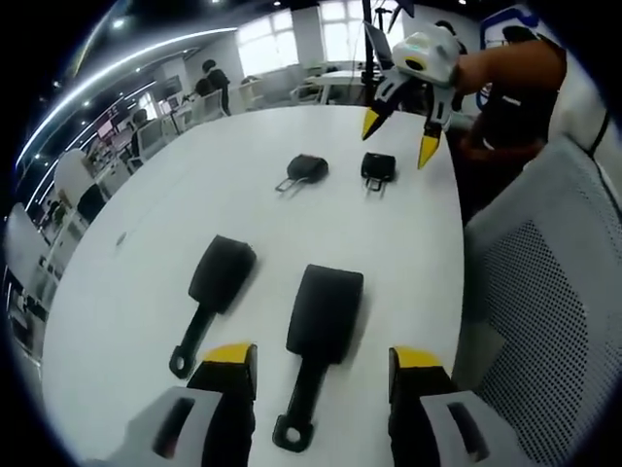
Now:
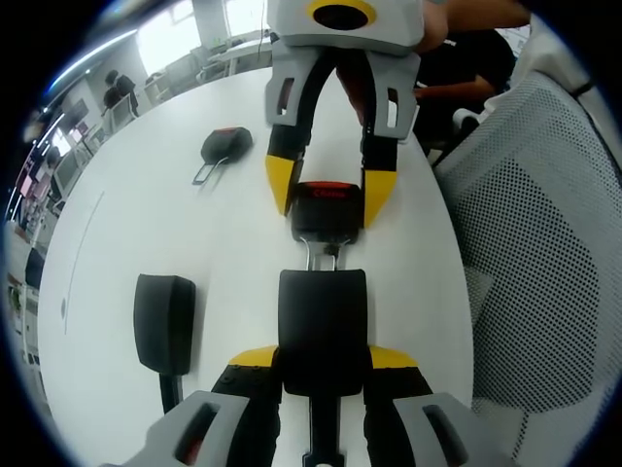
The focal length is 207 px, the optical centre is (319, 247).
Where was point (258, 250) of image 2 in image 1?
[311, 249]
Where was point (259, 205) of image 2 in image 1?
[322, 219]
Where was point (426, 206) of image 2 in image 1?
[449, 251]
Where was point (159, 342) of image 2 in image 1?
[213, 284]
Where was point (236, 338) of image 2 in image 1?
[273, 302]
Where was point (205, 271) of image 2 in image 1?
[267, 252]
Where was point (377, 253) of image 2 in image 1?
[397, 275]
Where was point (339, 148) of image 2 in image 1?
[394, 192]
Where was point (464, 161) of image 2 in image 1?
[492, 219]
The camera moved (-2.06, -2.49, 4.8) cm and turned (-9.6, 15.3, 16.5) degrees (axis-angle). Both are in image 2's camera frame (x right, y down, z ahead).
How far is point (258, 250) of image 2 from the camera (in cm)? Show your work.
Same point in image 1: (311, 249)
Lens distortion: small
With the camera's turn undone = (311, 249) rotated by (9.6, -15.3, -16.5) degrees = (250, 224)
Disparity in y = 224 − 250 = -26 px
Pixels from centre = 224 − 247 = -23 px
Depth = (focal length × move down − pixels from centre × move ahead) ÷ disparity = (207 × (-2.49) − (-23) × 4.8) ÷ (-26) = (-515.43 − (-110.4)) ÷ (-26) = -405.03 ÷ (-26) = 15.6 cm
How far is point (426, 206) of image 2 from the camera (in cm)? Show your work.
Same point in image 1: (449, 251)
Lens distortion: too large to triangulate
Depth ≈ 17.0 cm
